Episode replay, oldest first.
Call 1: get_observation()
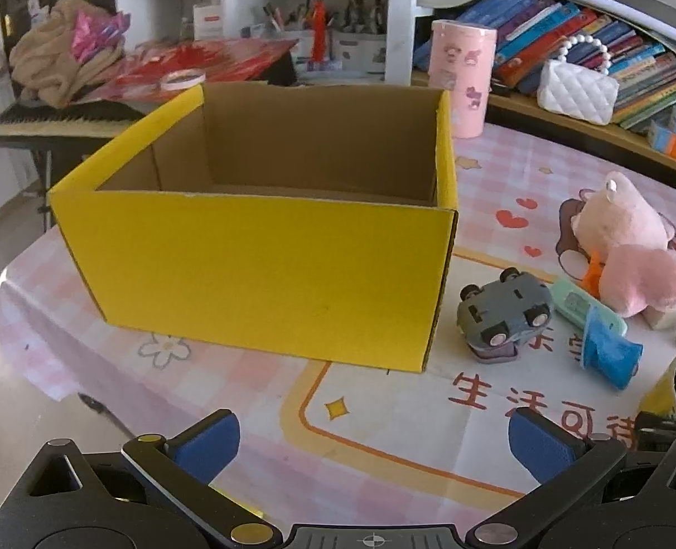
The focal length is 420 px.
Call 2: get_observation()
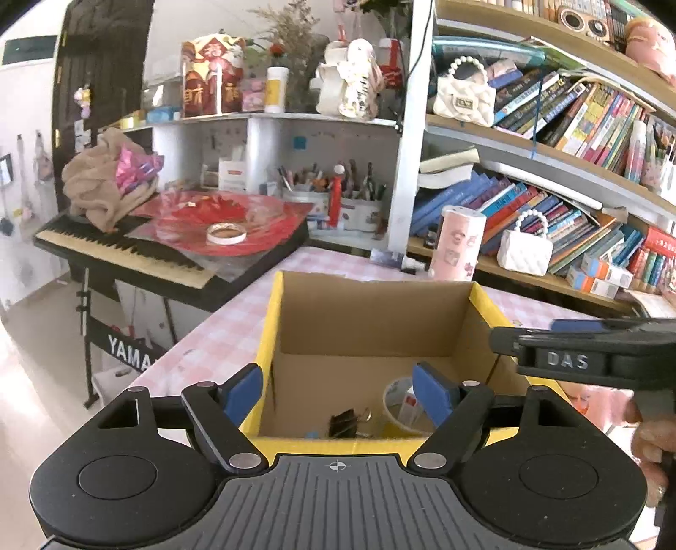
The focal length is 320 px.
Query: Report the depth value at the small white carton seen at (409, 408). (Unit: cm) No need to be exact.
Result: ~29 cm.
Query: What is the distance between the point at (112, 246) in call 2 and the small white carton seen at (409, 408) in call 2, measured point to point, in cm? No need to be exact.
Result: ~73 cm.
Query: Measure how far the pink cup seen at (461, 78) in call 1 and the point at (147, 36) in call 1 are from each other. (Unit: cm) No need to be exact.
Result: ~95 cm.
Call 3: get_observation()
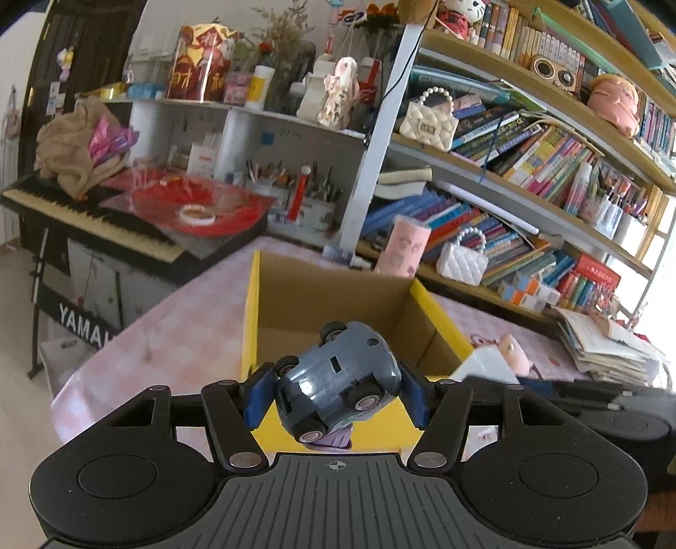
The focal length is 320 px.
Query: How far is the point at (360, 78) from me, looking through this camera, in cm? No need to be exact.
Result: ~67 cm.
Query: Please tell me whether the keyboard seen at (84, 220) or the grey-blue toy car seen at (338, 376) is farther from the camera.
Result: The keyboard.
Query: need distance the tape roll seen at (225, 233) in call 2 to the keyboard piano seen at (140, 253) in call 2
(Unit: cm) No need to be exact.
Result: ~21 cm.
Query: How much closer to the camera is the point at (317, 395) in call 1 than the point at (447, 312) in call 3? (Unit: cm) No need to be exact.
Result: 45 cm.
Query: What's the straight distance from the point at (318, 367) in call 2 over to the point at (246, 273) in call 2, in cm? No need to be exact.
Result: ~23 cm.
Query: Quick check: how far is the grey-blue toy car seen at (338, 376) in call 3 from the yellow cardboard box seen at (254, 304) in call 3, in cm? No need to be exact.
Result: ~18 cm.
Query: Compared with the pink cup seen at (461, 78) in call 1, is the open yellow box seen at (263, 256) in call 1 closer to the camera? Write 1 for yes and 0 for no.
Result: 1
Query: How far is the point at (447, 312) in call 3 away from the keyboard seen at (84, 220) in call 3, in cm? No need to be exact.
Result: ~87 cm.
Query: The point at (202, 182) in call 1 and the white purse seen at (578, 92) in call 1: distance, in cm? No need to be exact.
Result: ~55 cm.
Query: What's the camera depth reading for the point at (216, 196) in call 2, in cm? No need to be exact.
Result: ~75 cm.
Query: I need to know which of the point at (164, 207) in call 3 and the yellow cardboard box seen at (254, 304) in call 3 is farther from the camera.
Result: The point at (164, 207) in call 3.
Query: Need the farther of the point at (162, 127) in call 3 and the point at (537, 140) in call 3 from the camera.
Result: The point at (162, 127) in call 3.
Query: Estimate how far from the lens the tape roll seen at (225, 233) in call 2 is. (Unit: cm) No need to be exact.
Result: ~59 cm.
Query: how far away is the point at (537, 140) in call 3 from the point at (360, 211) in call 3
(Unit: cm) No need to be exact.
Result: ~52 cm.
